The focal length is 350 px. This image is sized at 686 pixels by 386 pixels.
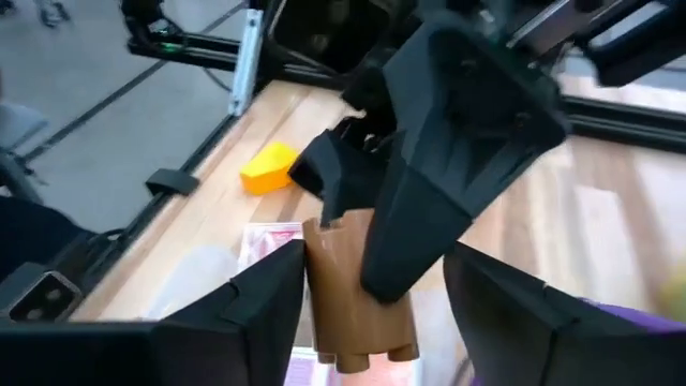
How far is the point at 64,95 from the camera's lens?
78.36 inches

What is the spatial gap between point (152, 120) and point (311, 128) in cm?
170.3

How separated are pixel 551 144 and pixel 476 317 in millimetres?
65

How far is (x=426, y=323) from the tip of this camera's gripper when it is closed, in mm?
227

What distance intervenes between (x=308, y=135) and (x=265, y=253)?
0.206 metres

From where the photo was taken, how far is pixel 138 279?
1.082 ft

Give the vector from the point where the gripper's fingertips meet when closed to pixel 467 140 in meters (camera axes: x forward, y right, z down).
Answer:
(0.008, 0.032, -0.036)

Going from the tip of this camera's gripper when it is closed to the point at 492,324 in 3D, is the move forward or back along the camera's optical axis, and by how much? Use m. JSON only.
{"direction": "back", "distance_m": 0.032}

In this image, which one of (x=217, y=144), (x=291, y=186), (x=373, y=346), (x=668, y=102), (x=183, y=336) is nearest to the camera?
(x=183, y=336)

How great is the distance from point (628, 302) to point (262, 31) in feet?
1.794

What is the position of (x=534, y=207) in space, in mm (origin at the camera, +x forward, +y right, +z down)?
(398, 219, 15)

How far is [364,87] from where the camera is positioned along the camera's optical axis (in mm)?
162

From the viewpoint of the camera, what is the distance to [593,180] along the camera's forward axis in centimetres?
42.7

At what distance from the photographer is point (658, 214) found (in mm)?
393

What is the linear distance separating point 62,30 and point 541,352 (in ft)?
11.493

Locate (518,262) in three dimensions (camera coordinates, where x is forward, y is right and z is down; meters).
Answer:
(0.349, 0.176, 0.068)

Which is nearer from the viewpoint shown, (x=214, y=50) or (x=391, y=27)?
(x=391, y=27)

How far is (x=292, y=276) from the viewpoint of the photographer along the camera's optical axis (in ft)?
0.286

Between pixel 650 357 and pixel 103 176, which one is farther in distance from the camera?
pixel 103 176

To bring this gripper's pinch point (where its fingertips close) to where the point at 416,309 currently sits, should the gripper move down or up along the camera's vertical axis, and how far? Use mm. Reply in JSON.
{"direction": "down", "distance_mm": 85}

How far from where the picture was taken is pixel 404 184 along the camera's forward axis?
0.326 ft

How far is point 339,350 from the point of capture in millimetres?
95

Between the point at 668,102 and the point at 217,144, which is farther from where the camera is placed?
the point at 668,102

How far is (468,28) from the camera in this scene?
10.1cm

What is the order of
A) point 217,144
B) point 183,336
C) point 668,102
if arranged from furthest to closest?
point 668,102 → point 217,144 → point 183,336

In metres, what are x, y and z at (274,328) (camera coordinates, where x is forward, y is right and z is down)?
(0.075, -0.015, 0.029)

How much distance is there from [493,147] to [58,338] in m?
0.117
